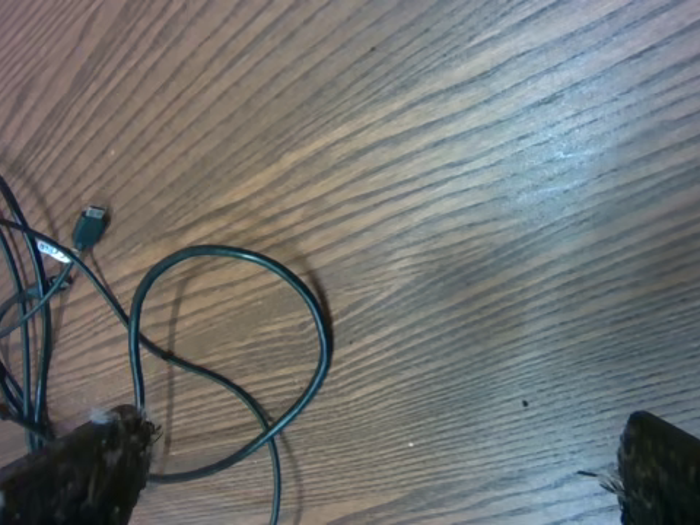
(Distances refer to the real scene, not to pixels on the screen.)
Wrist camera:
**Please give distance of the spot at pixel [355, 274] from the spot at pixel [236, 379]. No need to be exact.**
96 mm.

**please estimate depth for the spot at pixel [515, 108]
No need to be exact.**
167 mm.

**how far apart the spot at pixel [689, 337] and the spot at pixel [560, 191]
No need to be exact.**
67 mm.

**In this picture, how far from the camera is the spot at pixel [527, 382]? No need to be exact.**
182 mm.

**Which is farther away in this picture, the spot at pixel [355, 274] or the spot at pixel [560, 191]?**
The spot at pixel [355, 274].

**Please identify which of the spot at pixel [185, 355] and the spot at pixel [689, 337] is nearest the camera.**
The spot at pixel [689, 337].

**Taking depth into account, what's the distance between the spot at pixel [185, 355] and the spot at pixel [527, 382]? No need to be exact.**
185 mm.

